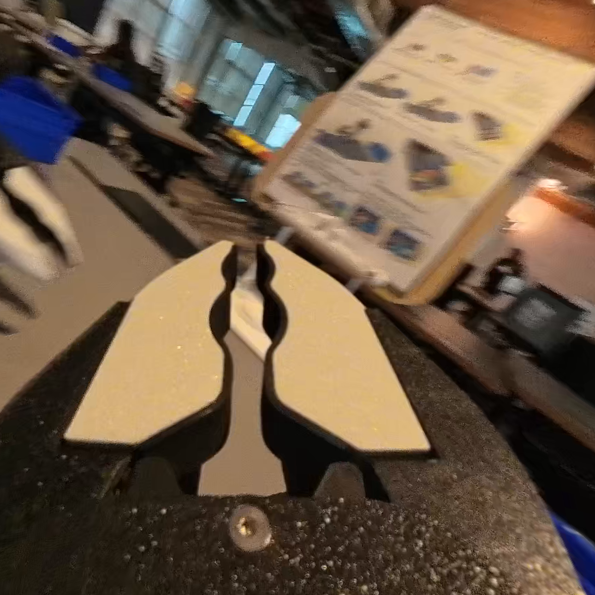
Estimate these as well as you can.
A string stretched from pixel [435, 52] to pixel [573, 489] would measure 78 inches.
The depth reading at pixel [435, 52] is 24 inches.
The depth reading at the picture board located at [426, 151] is 22 inches.
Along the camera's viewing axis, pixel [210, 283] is 4 inches out.
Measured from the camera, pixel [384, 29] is 190 inches away.
